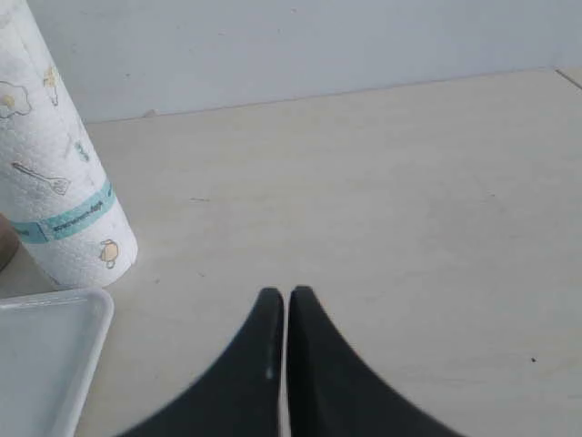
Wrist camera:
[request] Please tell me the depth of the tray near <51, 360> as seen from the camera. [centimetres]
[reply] ~34.0 centimeters
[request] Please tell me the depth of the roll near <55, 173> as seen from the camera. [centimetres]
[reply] ~33.1 centimeters
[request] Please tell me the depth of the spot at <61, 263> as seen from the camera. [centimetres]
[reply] ~37.3 centimeters
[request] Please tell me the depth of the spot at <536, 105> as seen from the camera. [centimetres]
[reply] ~57.2 centimeters
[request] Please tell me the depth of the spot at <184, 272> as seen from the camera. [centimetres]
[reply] ~40.1 centimeters
